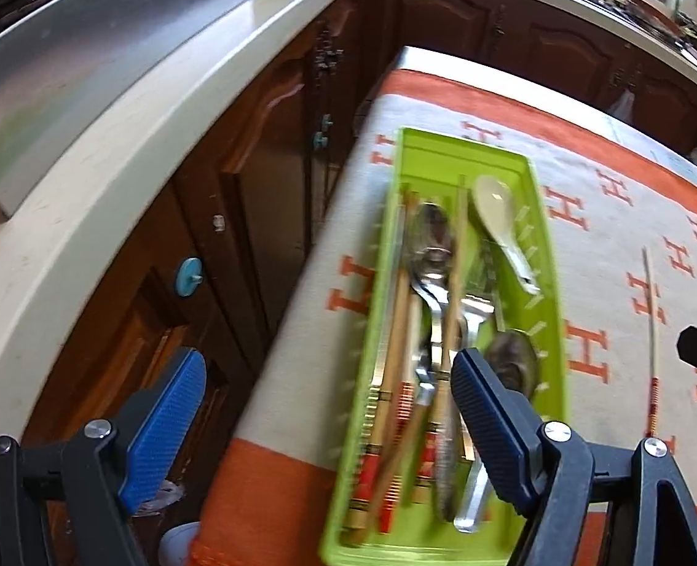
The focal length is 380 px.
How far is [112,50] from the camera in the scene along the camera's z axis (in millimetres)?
177

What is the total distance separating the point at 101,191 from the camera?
158 mm

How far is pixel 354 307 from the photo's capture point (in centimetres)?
24.8

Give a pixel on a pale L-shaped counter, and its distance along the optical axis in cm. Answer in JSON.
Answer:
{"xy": [93, 169], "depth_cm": 16.5}

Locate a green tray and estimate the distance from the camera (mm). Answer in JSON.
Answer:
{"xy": [448, 143], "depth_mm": 289}

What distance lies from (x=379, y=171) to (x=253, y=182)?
0.183m

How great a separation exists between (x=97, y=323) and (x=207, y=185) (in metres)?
0.162

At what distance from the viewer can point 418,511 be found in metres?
0.182

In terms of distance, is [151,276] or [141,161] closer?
[141,161]

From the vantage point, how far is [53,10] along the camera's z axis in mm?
115

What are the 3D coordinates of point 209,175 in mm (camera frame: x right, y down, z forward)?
(-124, -95, 310)

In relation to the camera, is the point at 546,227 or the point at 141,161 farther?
the point at 546,227

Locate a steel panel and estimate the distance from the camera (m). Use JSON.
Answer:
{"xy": [110, 47], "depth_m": 0.174}

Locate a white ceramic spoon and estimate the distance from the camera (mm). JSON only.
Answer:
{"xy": [501, 224], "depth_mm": 281}

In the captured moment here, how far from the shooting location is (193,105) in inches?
8.46

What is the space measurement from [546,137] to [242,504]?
46.6cm

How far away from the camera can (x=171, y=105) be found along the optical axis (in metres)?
0.198

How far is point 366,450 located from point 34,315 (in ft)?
0.579

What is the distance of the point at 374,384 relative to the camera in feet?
0.683

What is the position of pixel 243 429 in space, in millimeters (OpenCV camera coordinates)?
(-59, 86, 202)

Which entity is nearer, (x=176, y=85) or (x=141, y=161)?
(x=141, y=161)
